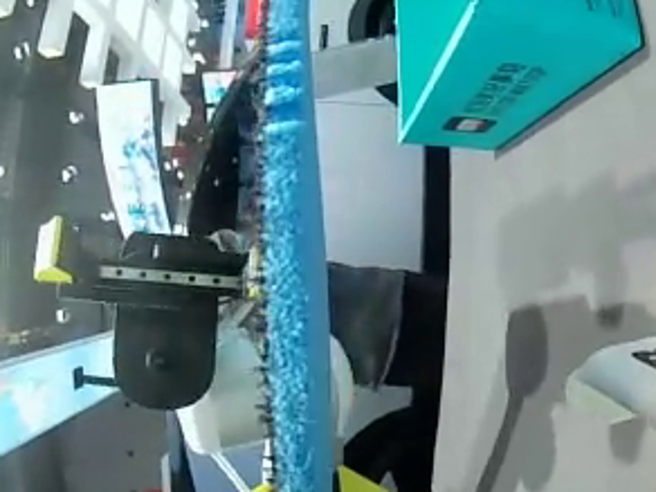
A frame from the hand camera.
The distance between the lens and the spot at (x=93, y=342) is 6.3 metres.
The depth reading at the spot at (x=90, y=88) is 6.2 metres.
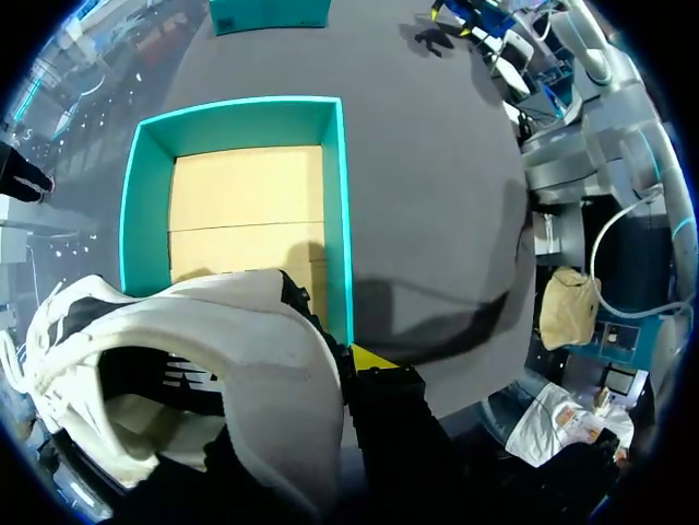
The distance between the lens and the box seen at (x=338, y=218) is 0.3 metres.
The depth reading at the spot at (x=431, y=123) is 0.4 metres.
